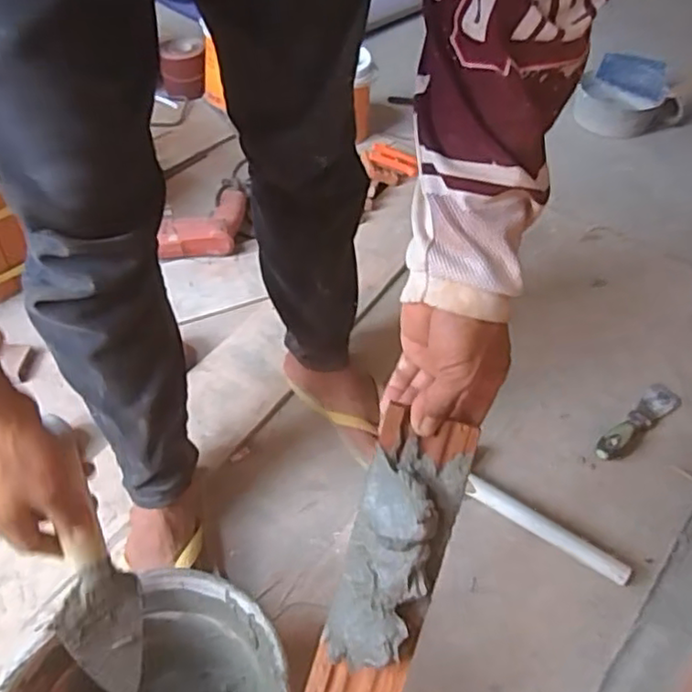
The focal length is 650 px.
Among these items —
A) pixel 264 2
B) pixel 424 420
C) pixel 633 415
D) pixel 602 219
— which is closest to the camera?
pixel 424 420

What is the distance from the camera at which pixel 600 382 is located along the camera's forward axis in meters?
1.026

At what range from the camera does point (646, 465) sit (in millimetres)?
908

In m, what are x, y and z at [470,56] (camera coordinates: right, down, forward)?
(0.068, -0.158, 0.358)

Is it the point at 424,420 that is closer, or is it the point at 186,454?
the point at 424,420

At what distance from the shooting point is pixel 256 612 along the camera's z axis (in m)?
0.602

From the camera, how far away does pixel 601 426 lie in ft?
3.098

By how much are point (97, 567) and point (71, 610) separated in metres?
0.081

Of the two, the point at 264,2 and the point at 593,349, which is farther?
the point at 593,349

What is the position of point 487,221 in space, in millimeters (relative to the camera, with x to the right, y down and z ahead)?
(84, -73, 387)

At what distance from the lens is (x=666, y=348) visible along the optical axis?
3.472ft

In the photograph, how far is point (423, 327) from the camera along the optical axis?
44.4cm

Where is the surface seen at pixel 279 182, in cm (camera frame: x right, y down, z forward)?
(-6.7, -16.4, 65.5)

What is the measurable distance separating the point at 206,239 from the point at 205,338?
0.657ft

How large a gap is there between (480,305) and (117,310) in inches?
14.58

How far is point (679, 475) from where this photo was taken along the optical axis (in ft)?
2.952

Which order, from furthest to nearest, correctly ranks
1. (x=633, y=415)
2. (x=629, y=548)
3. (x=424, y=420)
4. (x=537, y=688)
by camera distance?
(x=633, y=415)
(x=629, y=548)
(x=537, y=688)
(x=424, y=420)

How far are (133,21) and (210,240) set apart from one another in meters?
0.622

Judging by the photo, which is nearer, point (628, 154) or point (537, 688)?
point (537, 688)

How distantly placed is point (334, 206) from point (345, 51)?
0.596 ft

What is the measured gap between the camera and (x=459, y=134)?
0.378 metres

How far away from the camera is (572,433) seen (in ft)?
3.122

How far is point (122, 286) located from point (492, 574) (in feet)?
1.814
